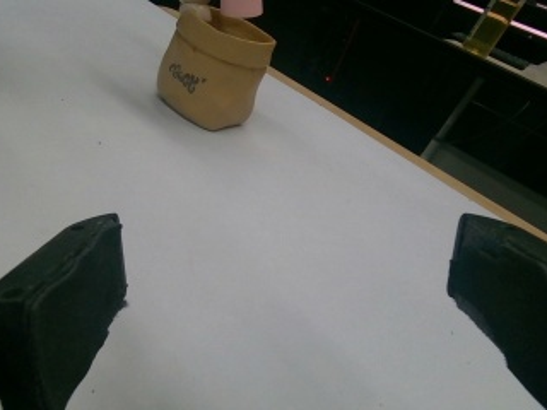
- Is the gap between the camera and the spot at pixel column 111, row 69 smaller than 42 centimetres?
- Yes.
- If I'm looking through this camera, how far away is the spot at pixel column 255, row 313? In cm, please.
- About 17.6 centimetres.
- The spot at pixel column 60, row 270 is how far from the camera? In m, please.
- About 0.065 metres.
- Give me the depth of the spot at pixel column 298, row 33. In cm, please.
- About 174.3 centimetres.
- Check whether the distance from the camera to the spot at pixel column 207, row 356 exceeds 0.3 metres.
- No.
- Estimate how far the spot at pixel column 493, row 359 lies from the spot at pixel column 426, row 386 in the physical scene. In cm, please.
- About 5.8 centimetres.
